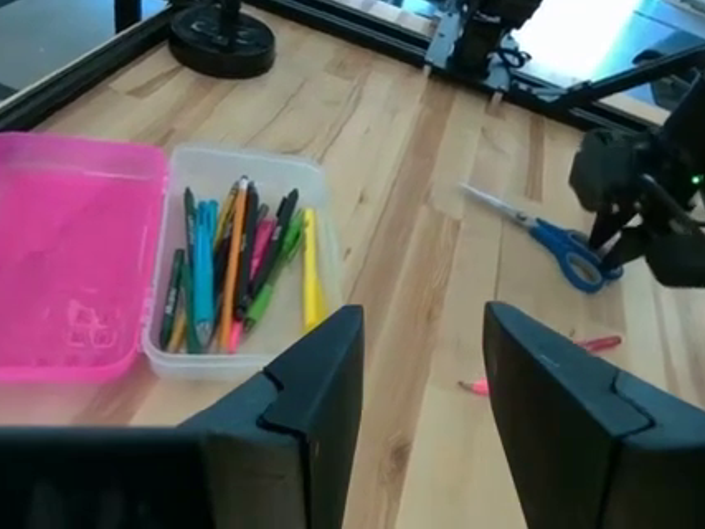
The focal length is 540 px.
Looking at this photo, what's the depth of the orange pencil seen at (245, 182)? Approx. 0.476 m
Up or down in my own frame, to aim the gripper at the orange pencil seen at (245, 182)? Down
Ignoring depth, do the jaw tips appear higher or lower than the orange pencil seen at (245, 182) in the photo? Lower
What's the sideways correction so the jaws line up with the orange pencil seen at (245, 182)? 0.130 m to the left
